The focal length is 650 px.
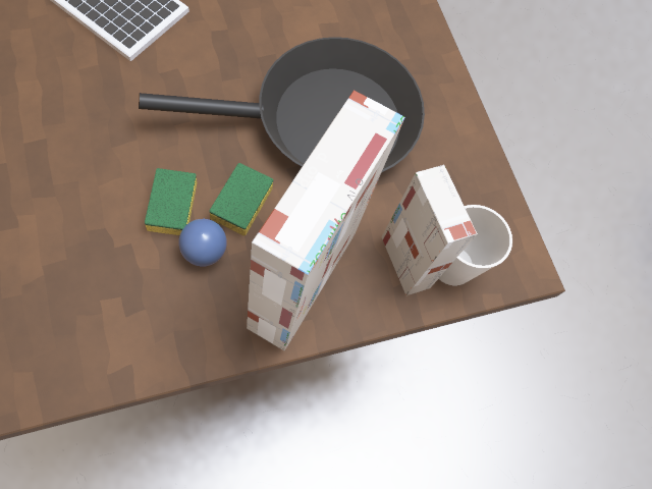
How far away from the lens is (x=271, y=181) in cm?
90.2

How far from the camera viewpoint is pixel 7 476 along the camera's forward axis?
1468 mm

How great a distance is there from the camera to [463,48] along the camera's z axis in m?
2.102

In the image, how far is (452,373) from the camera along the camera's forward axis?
1.697 meters

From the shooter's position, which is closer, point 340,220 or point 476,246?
point 340,220

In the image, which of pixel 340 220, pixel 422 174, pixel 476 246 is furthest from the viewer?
pixel 476 246

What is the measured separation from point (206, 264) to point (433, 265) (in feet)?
0.944

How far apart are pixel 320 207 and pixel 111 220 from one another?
404mm

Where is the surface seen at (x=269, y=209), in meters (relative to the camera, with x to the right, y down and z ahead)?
(-0.080, -0.049, 0.917)

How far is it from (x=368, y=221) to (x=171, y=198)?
10.83 inches

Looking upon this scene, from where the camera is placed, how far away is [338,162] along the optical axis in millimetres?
617

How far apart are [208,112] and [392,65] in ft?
0.952

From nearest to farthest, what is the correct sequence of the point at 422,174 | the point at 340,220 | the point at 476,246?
the point at 340,220
the point at 422,174
the point at 476,246

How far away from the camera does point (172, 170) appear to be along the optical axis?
89.1cm

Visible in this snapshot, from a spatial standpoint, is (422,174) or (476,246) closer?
(422,174)

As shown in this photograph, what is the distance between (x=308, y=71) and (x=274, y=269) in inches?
19.46

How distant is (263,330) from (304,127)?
12.78 inches

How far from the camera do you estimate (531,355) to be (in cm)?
174.3

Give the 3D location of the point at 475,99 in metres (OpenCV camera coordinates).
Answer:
(0.231, -0.226, 1.032)

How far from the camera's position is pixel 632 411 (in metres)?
1.721

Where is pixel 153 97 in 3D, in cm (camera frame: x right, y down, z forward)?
(-23.5, -20.0, 87.9)

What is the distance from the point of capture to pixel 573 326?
1.789 metres
